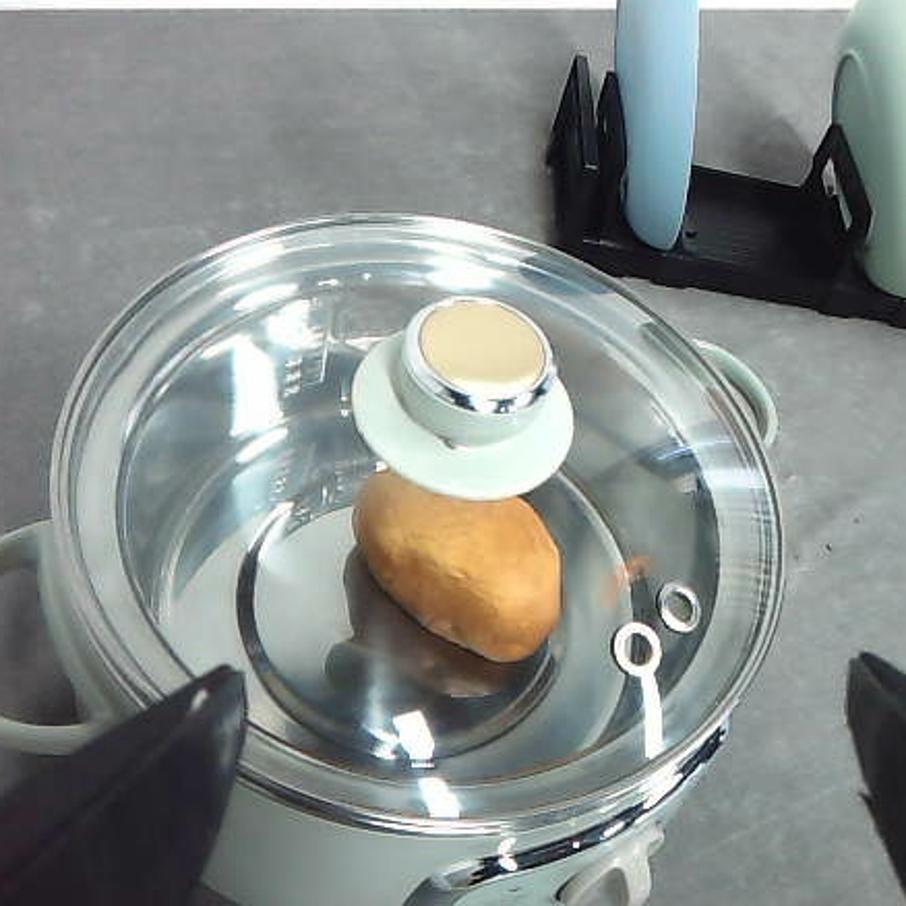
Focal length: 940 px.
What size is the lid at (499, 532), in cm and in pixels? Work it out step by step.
Physical size ≈ 24.1 cm
Edge pixels: (51, 481), (781, 565)
Apparent size = √((781 − 51)² + (565 − 481)²) = 735 px
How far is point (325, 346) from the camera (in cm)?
38.8
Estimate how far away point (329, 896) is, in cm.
29.1
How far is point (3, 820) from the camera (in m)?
0.085
